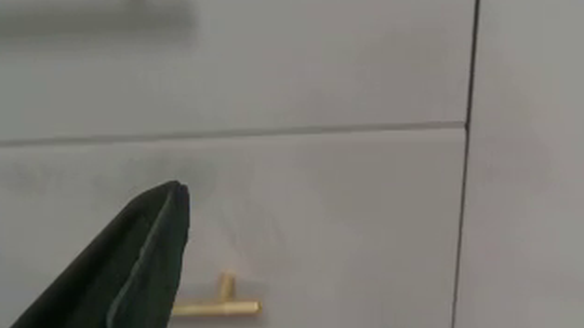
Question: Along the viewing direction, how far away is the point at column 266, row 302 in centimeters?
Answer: 49.1 cm

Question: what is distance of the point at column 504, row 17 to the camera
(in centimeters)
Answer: 32.3 cm

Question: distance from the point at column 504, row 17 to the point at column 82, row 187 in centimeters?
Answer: 27.8 cm

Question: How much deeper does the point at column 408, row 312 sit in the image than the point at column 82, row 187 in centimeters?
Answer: 8.7 cm

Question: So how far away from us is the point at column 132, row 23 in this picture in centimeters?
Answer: 33.4 cm

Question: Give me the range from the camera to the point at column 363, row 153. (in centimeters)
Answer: 38.5 cm

